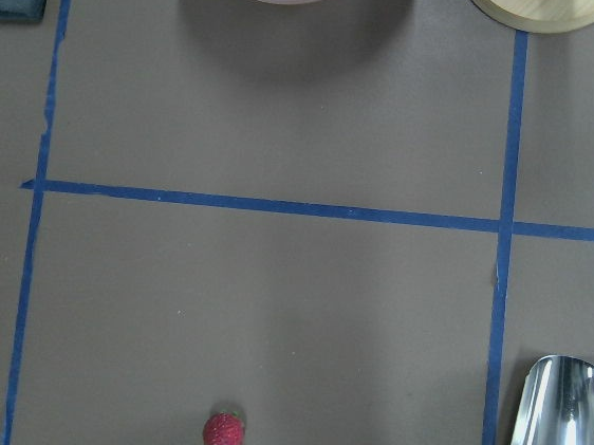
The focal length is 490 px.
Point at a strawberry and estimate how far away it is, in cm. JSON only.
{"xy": [224, 429], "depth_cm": 37.6}
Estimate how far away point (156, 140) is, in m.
0.420
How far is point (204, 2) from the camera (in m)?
0.424
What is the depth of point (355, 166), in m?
0.400
